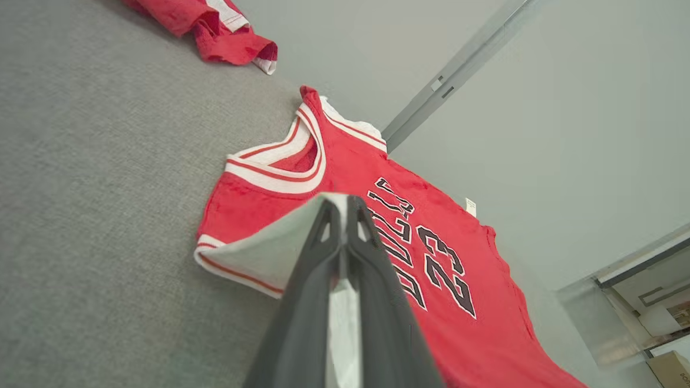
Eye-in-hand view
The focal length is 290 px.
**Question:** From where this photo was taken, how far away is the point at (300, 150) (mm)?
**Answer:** 291 mm.

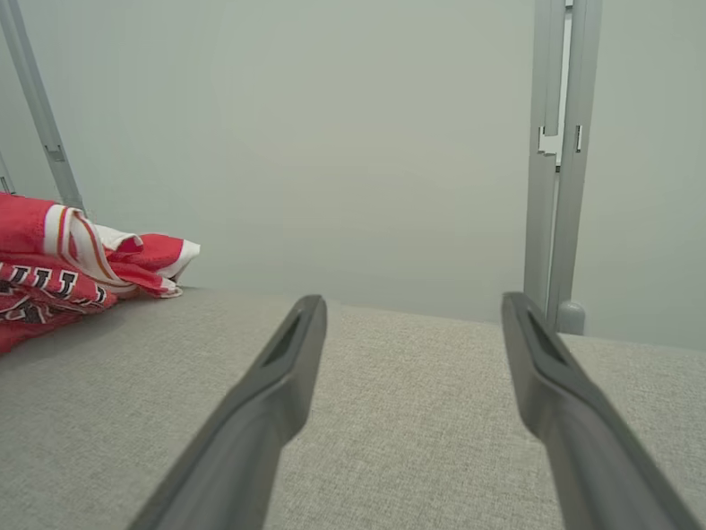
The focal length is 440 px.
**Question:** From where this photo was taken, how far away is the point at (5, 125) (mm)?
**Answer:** 869 mm.

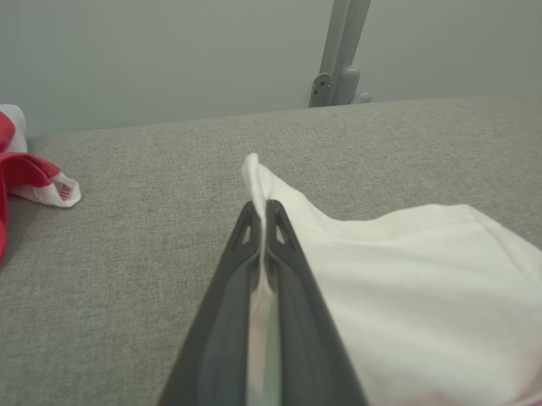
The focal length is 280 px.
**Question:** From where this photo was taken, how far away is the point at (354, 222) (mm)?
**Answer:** 153 mm.

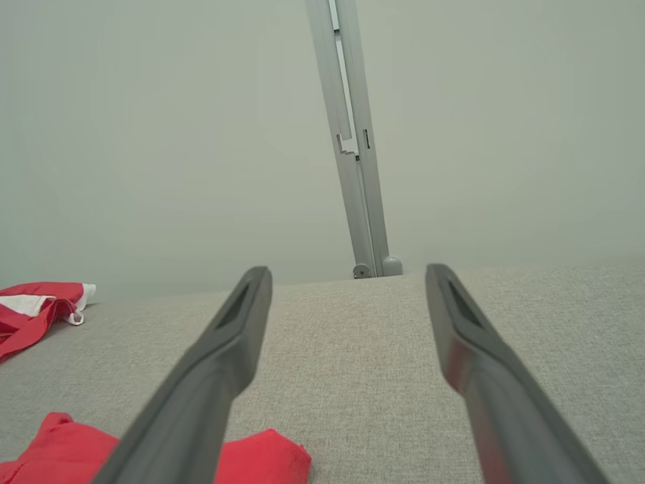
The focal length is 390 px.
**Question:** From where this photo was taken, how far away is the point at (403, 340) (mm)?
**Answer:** 339 mm.

